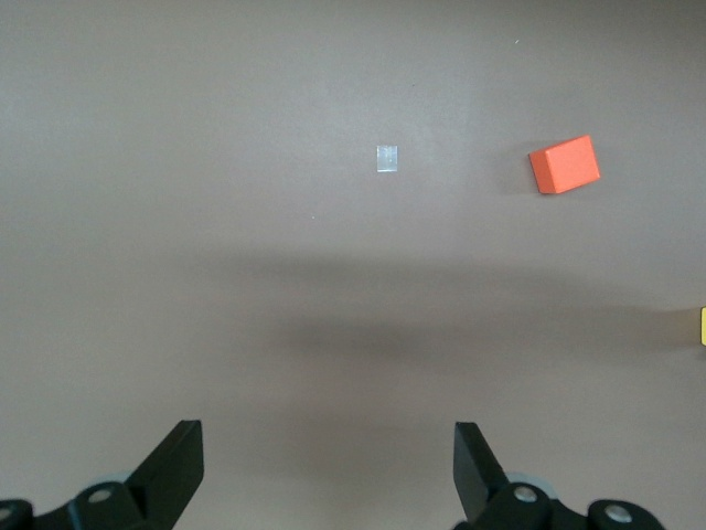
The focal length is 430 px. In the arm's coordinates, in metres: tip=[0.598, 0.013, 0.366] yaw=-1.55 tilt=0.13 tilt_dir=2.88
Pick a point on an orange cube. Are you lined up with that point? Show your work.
Orange cube: pixel (565, 166)
Where the gripper would land: (358, 257)
Gap right in the image: about 0.224 m
Gap up in the image: about 0.105 m
Image right, in the arm's axes = (cos(yaw), sin(yaw)) = (cos(-1.55), sin(-1.55)) = (0.021, -1.000)
Image up, in the arm's axes = (-sin(yaw), cos(yaw)) = (1.000, 0.021)
Move = gap right * image right + gap up * image up = 0.224 * (0.021, -1.000) + 0.105 * (1.000, 0.021) = (0.110, -0.222) m
Goal = tip + move = (0.598, 0.013) + (0.110, -0.222) = (0.708, -0.209) m
Length of the move = sqrt(0.110^2 + (-0.222)^2) = 0.248 m
Lined up (within 0.02 m)? 0.248 >= 0.02, so no
